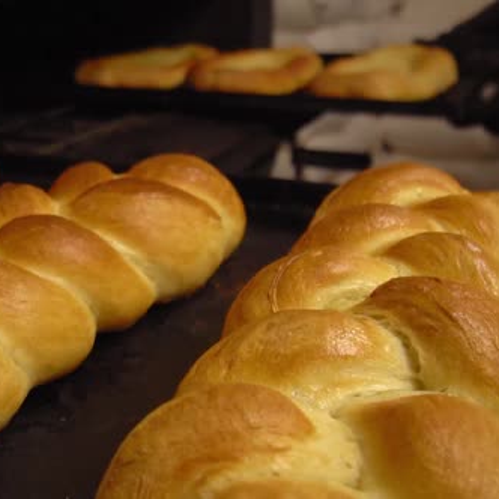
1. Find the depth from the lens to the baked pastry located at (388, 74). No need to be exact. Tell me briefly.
Roughly 5 feet.
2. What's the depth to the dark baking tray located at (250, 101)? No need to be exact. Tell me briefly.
Close to 5 feet.
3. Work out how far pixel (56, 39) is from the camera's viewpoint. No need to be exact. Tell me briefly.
Somewhere near 5 feet.
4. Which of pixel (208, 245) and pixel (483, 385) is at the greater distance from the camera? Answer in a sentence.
Pixel (208, 245) is the more distant one.
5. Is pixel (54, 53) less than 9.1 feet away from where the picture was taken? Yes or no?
Yes.
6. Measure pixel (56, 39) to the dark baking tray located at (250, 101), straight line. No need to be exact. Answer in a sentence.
It's about 1 foot.
